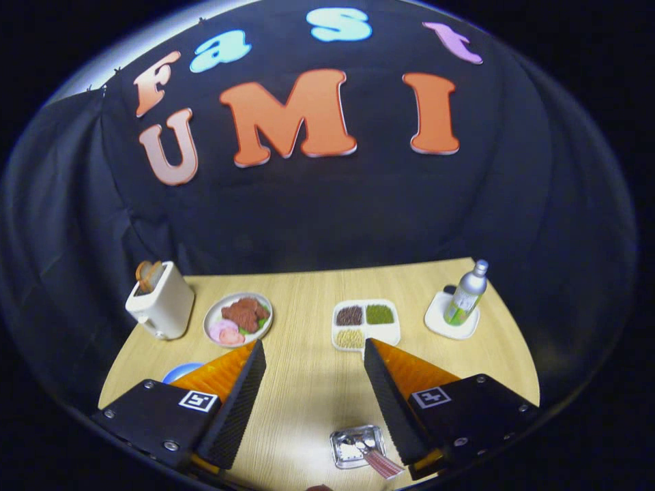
[request] camera to the pale wood-grain table located at (308, 395) distance pls
[reply] about 34.0cm
[request] For the surface at (244, 296) and the surface at (357, 410), which is farther from the camera?
[reply] the surface at (244, 296)
[request] Tell me how far it is between the white square tray located at (366, 324) and the surface at (179, 354).
[reply] about 50.4cm
[request] Does the photo show a slim metallic bottle?
[reply] yes
